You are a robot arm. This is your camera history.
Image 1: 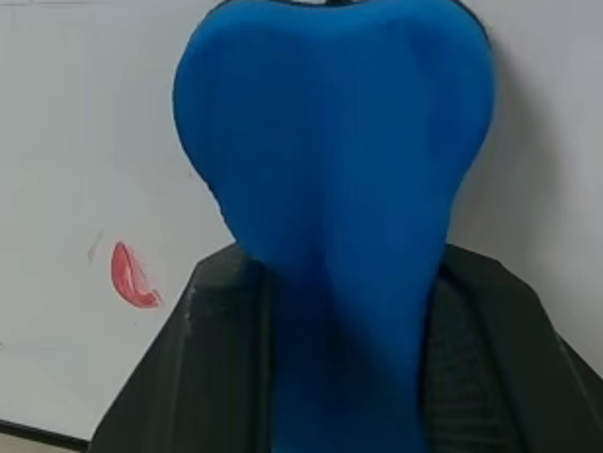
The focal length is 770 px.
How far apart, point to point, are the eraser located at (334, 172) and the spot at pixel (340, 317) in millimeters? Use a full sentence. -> The distance of the eraser located at (334, 172) from the spot at pixel (340, 317) is about 17 millimeters.
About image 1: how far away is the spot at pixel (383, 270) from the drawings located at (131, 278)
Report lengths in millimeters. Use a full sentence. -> The distance of the drawings located at (131, 278) from the spot at pixel (383, 270) is about 57 millimeters.
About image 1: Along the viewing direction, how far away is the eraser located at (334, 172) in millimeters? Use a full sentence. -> The range from the camera to the eraser located at (334, 172) is 84 millimeters.
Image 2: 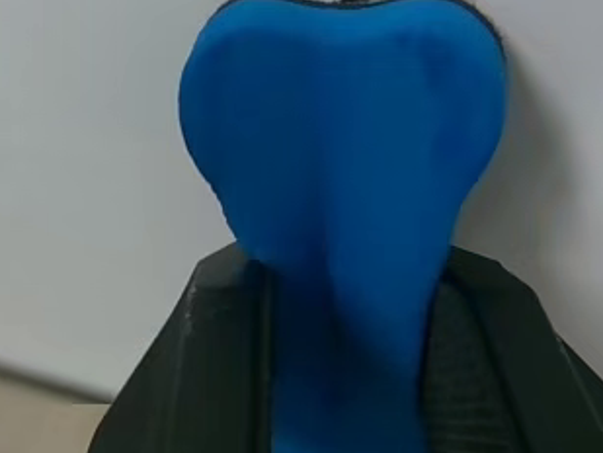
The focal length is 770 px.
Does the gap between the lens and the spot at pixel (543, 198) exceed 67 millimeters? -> yes
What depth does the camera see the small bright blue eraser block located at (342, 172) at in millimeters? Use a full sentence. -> From where the picture was taken, the small bright blue eraser block located at (342, 172) is about 81 millimeters away.
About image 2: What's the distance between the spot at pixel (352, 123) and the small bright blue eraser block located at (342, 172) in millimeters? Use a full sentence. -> The actual distance between the spot at pixel (352, 123) and the small bright blue eraser block located at (342, 172) is close to 5 millimeters.
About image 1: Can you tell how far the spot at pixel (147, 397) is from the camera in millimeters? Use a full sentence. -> The depth of the spot at pixel (147, 397) is 70 millimeters.
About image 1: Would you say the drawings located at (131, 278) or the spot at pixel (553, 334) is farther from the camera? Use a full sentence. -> Of the drawings located at (131, 278) and the spot at pixel (553, 334), the one farther from the camera is the drawings located at (131, 278).
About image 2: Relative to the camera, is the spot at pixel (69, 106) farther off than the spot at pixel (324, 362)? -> yes
